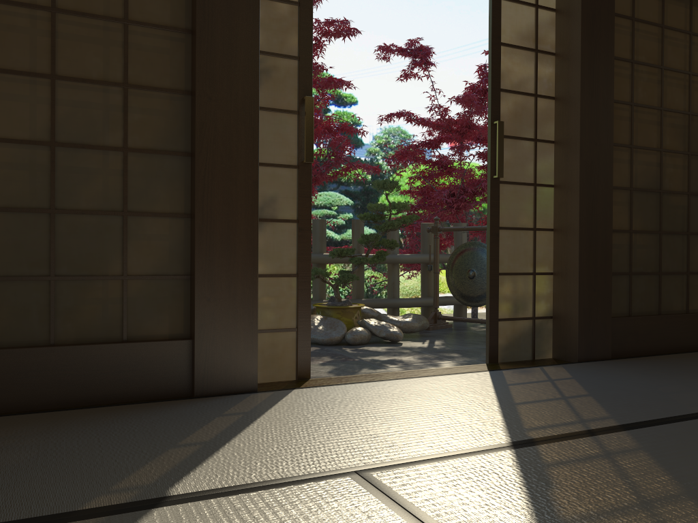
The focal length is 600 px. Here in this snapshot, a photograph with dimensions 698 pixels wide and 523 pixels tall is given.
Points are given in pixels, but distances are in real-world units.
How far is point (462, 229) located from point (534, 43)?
7.47 ft

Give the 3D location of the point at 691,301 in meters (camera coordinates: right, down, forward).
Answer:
(2.16, 0.25, 3.80)

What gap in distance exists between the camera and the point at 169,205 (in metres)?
2.44

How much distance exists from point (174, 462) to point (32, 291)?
102 cm

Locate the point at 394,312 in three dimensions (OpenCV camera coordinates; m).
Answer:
(0.45, 0.50, 5.96)

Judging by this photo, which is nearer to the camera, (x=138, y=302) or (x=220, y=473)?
(x=220, y=473)

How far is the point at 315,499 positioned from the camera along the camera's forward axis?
139 centimetres

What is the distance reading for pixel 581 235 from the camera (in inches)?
129

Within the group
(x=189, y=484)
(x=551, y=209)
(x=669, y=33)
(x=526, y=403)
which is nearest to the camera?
(x=189, y=484)

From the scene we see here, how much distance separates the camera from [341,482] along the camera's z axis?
1.49 metres

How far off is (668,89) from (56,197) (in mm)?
3460

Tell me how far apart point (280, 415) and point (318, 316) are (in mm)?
2674

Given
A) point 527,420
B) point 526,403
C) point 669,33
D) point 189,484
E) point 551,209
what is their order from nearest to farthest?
point 189,484 < point 527,420 < point 526,403 < point 551,209 < point 669,33

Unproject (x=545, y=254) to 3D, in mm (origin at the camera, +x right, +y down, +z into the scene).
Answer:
(1116, -41, 3430)

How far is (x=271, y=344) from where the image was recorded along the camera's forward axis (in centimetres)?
274

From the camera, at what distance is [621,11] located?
3515 mm

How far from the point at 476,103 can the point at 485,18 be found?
13.3ft

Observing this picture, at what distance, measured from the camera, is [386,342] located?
15.4ft

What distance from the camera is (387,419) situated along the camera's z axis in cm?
208

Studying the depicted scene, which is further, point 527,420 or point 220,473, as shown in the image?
point 527,420

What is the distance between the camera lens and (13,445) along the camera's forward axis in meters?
1.76

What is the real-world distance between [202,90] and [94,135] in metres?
0.45

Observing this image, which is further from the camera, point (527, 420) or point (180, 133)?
point (180, 133)
